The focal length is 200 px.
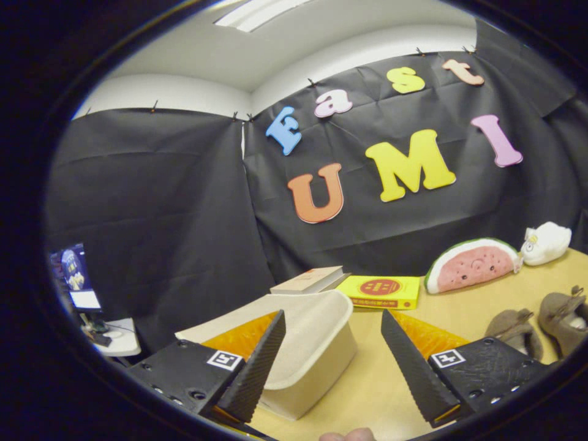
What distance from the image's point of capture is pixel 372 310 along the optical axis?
0.485 m

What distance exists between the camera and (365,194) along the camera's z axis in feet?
2.869

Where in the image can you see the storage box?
(315, 343)

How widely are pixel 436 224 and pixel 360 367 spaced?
71.4 cm

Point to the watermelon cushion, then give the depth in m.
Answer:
(471,264), 0.361 m

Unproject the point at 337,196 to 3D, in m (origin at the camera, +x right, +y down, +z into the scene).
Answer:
(0.213, -0.140, 0.966)

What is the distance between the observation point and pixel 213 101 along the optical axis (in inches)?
54.33

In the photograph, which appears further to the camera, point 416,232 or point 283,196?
point 283,196

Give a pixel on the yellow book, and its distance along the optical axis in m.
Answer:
[381, 292], 0.477 m

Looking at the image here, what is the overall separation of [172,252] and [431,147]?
4.628 ft

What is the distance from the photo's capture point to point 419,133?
689 mm

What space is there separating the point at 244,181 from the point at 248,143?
0.346 metres

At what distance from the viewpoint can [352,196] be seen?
915 mm

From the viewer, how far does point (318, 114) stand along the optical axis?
1017mm

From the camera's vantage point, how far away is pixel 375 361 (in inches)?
9.72

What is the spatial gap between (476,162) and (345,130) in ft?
2.239

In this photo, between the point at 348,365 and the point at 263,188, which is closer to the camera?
the point at 348,365

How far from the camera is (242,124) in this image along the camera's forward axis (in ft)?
4.642

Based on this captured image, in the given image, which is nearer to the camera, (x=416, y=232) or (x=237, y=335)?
(x=237, y=335)

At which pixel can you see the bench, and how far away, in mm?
(468, 306), 280 mm

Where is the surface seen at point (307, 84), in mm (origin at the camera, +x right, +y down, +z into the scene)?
(17, -1126, 1101)
